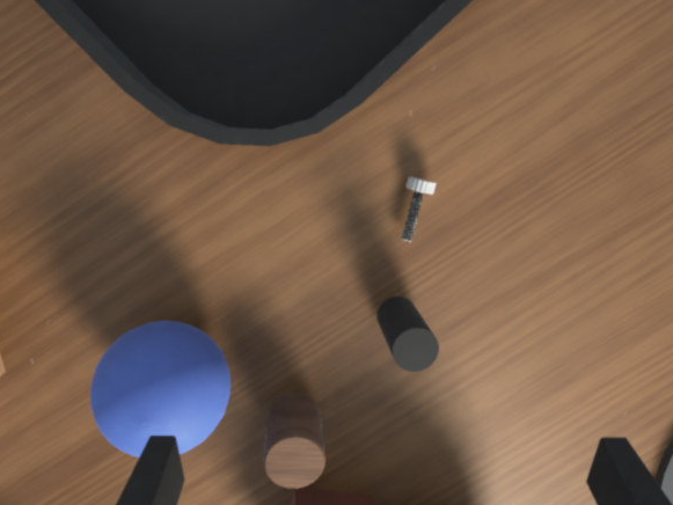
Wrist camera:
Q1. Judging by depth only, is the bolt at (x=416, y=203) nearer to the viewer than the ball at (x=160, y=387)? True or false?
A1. false

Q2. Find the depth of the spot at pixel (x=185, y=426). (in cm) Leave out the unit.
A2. 15.4

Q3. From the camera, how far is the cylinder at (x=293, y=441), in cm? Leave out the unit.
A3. 17.2

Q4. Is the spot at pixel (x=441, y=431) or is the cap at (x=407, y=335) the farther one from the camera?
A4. spot at pixel (x=441, y=431)

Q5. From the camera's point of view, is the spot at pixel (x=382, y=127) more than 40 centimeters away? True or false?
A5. false

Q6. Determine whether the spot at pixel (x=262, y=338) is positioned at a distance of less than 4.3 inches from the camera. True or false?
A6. false

